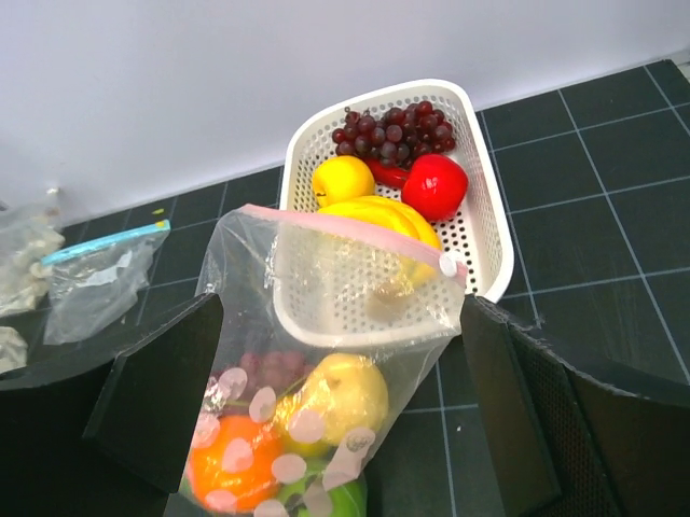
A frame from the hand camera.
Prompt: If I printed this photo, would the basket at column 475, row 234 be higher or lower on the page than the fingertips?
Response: higher

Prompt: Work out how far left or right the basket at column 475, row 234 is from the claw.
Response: right by 5.9 inches

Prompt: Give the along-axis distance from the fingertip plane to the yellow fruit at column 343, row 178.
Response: 12.8 inches

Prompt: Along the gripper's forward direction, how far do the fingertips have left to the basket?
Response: 9.9 inches

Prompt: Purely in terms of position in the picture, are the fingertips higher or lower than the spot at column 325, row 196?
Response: lower

